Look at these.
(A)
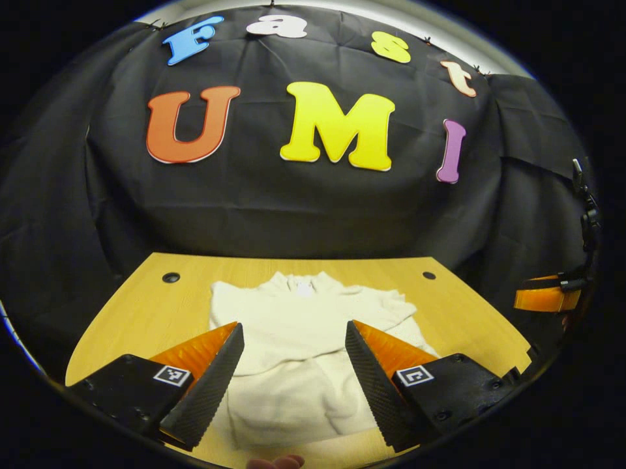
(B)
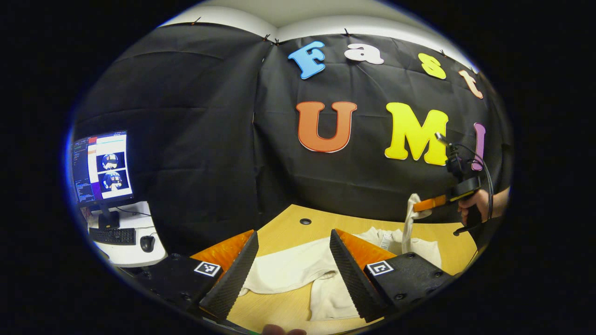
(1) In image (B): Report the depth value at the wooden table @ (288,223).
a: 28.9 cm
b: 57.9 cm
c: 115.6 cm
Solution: b
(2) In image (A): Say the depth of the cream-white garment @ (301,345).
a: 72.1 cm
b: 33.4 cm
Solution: b
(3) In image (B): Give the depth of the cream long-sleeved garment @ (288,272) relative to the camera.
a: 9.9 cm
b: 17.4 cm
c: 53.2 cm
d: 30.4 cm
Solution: d
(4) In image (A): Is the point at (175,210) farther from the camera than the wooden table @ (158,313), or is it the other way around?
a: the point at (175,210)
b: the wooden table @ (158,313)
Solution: a
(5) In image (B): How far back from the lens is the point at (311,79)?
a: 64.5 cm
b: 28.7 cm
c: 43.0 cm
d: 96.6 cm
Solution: a
